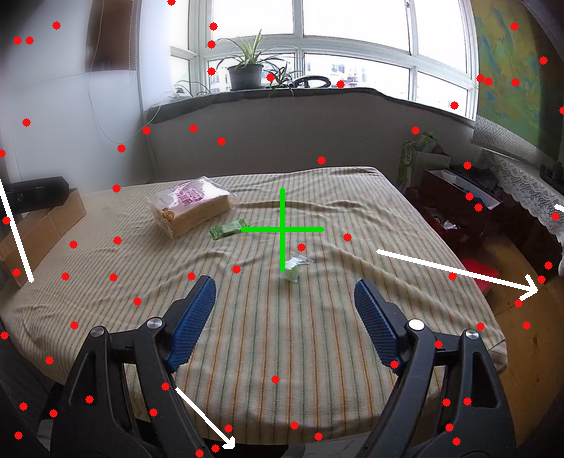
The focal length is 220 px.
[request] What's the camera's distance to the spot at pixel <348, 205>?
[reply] about 0.32 m
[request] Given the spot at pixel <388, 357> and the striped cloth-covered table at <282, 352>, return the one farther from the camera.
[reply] the striped cloth-covered table at <282, 352>
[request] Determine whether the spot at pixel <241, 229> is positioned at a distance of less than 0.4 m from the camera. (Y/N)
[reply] Y
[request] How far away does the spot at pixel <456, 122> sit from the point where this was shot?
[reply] about 0.67 m
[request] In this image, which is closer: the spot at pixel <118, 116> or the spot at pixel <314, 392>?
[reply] the spot at pixel <314, 392>
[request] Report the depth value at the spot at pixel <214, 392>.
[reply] about 0.11 m
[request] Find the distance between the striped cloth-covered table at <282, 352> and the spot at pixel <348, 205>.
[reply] about 0.24 m
